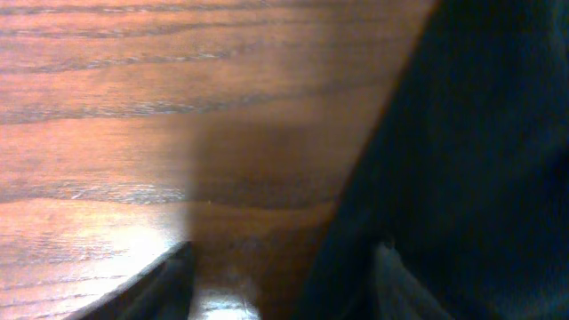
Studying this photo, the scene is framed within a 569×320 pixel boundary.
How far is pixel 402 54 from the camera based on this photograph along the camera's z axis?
0.342ft

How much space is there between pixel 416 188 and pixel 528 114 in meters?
0.049

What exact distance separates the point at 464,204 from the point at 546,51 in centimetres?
6.3

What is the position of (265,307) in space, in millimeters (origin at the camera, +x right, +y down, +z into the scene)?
(-6, 52, 101)

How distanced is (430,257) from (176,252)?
86 millimetres

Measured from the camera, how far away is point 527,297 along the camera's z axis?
10.2cm

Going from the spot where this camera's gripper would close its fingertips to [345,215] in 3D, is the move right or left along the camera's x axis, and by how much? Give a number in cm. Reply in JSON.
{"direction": "right", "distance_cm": 2.2}

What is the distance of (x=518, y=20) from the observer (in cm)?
10.4

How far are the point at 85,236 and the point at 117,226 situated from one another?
0.037 ft

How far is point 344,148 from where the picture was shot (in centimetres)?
10.3

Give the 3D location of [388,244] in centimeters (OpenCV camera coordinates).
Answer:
(3.8, 3.0, 10.1)

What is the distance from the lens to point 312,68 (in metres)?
0.102

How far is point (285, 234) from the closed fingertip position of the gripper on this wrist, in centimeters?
1.1

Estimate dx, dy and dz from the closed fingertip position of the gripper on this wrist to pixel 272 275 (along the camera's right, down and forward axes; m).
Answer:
(-0.003, 0.006, 0.006)

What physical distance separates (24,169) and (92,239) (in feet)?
0.106

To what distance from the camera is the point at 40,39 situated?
3.78 inches

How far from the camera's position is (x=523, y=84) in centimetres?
10.4

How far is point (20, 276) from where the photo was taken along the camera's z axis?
9.5 cm

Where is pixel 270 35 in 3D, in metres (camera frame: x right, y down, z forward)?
(-0.004, -0.043, 0.101)

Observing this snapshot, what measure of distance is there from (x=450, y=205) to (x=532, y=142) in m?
0.038

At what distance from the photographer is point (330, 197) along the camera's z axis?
102mm
